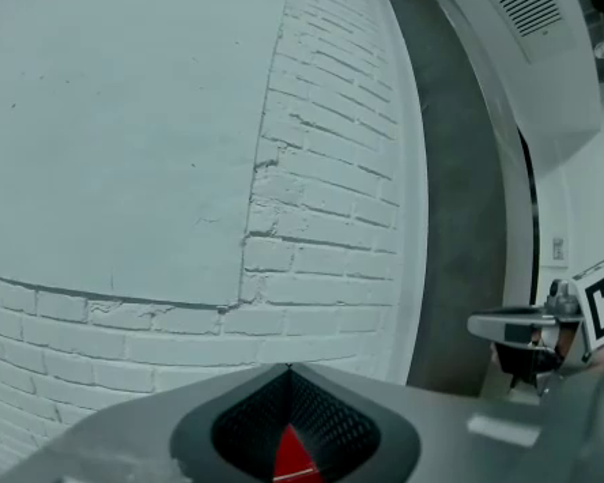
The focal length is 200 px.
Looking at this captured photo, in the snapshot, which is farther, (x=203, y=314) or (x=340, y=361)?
(x=340, y=361)

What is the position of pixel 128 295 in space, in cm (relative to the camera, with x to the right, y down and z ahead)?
(-28.0, 8.5, 25.8)

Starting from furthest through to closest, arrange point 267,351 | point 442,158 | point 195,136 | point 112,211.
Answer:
1. point 442,158
2. point 267,351
3. point 195,136
4. point 112,211

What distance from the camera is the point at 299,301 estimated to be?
0.383m

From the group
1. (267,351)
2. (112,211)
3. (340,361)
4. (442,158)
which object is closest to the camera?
(112,211)

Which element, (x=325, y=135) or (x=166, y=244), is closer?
(x=166, y=244)

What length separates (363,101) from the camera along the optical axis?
1.578ft

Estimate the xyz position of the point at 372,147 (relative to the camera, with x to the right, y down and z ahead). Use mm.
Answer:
(173, -230, 478)

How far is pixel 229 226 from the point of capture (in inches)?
13.16

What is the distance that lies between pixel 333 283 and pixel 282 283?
112 mm

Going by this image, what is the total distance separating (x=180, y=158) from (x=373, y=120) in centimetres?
46.4

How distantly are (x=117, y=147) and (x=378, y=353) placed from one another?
70.7cm

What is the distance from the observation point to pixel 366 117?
479 mm

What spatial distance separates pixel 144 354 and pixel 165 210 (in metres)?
0.253

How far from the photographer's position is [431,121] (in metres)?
0.499

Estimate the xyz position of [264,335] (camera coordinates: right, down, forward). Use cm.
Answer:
(-6.8, 17.5, 35.4)

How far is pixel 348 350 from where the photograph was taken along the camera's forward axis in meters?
0.428

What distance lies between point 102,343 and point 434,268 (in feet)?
2.344

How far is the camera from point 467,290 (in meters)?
0.382

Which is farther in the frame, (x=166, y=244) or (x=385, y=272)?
(x=385, y=272)

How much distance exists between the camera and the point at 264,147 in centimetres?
36.7

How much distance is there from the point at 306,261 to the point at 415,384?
1.440 feet

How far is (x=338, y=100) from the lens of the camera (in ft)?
1.465
